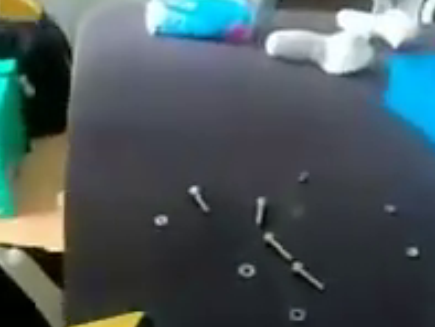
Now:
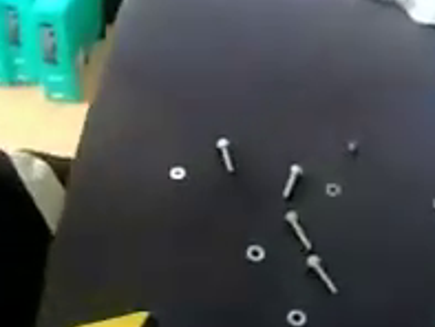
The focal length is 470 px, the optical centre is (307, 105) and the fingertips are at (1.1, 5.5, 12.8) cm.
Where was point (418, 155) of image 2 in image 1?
[360, 176]
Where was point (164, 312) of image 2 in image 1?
[160, 317]
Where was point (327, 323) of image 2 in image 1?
[324, 319]
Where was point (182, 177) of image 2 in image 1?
[165, 223]
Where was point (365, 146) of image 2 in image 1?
[314, 175]
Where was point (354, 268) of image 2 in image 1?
[333, 269]
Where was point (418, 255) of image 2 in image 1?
[383, 248]
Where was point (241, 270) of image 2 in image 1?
[236, 286]
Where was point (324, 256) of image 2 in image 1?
[305, 262]
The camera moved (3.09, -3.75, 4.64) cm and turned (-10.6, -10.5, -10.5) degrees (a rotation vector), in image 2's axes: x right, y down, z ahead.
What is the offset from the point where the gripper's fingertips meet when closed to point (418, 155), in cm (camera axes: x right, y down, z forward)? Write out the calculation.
In image 1: (360, 176)
Lens distortion: small
With the camera's turn undone = (360, 176) rotated by (10.6, 10.5, 10.5) degrees = (442, 106)
Parallax in y = 106 − 155 = -49 px
Pixels from centre = 106 − 105 = 1 px
Depth = (focal length × move down − pixels from centre × move ahead) / parallax = (470 × (-3.75) − 1 × 4.64) / (-49) = (-1762.5 − 4.64) / (-49) = -1767.14 / (-49) = 36.1 cm
Right of the camera = (x − centre x) × depth / focal length = (418 − 307) × 36.1 / 470 = 8.5 cm
Down from the camera = (y − centre y) × depth / focal length = (155 − 105) × 36.1 / 470 = 3.8 cm
Offset = (right, down, depth) − fingertips = (8.5, 3.8, 36.1) − (1.1, 5.5, 12.8) = (7.4, -1.7, 23.3) cm
Between the fingers? no
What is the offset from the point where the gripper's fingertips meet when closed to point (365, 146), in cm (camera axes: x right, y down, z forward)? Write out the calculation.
In image 1: (314, 175)
Lens distortion: small
With the camera's turn undone = (314, 175) rotated by (10.6, 10.5, 10.5) degrees = (395, 96)
Parallax in y = 96 − 146 = -50 px
Pixels from centre = 96 − 105 = -9 px
Depth = (focal length × move down − pixels from centre × move ahead) / parallax = (470 × (-3.75) − (-9) × 4.64) / (-50) = (-1762.5 − (-41.76)) / (-50) = -1720.74 / (-50) = 34.4 cm
Right of the camera = (x − centre x) × depth / focal length = (365 − 307) × 34.4 / 470 = 4.2 cm
Down from the camera = (y − centre y) × depth / focal length = (146 − 105) × 34.4 / 470 = 3.0 cm
Offset = (right, down, depth) − fingertips = (4.2, 3.0, 34.4) − (1.1, 5.5, 12.8) = (3.1, -2.5, 21.6) cm
Between the fingers? no
